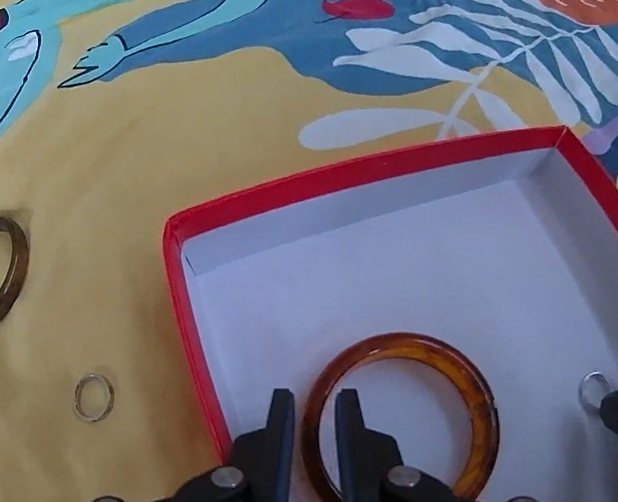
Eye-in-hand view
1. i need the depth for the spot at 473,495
114 mm
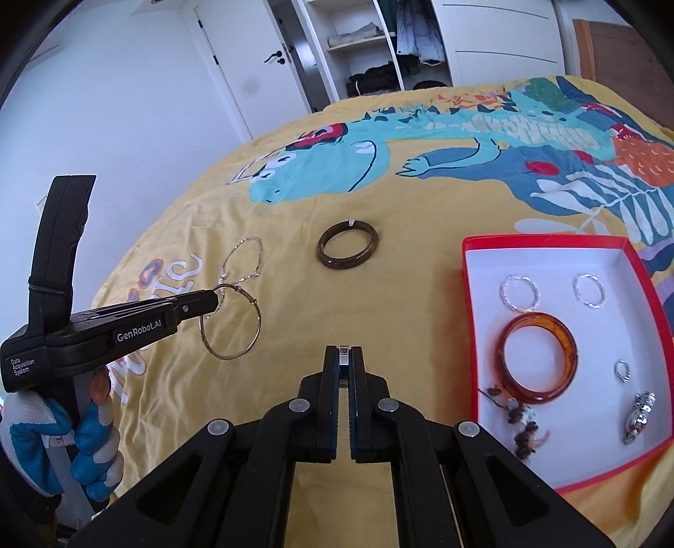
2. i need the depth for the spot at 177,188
1516 mm
